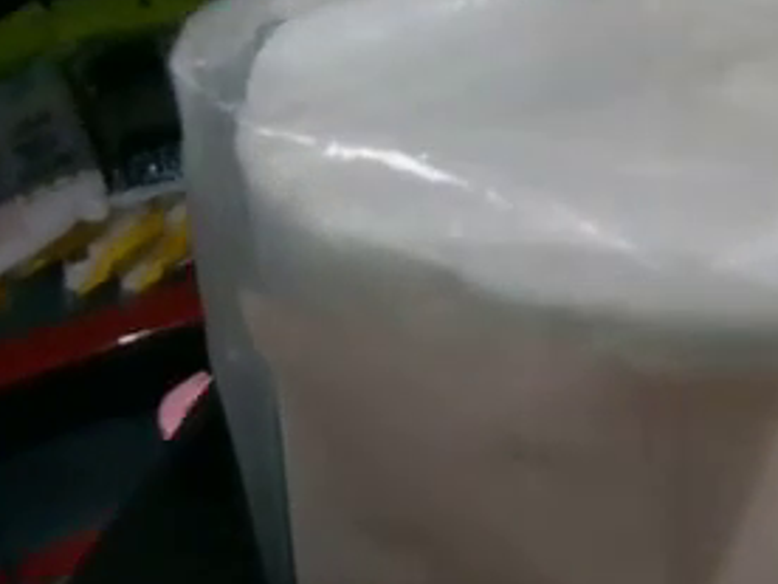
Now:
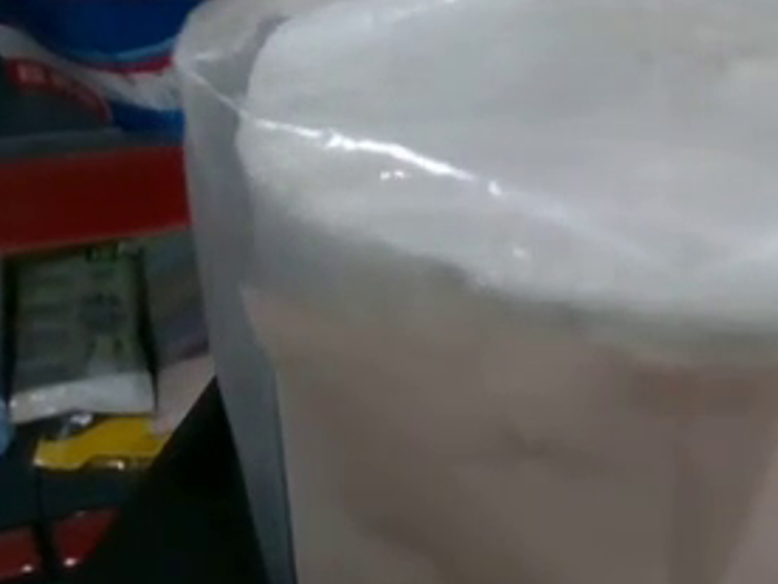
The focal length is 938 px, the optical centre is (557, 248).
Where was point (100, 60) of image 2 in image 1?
out of view
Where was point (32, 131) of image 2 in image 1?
out of view
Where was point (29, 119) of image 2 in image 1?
out of view
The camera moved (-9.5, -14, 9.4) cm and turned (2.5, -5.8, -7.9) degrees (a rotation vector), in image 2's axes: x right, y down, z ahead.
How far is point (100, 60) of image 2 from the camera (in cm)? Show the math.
Match in image 1: out of view, so can't triangulate
Depth by eye ≈ 35.5 cm
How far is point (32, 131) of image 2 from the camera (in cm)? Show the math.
Match in image 1: out of view, so can't triangulate
Depth by eye ≈ 37.8 cm
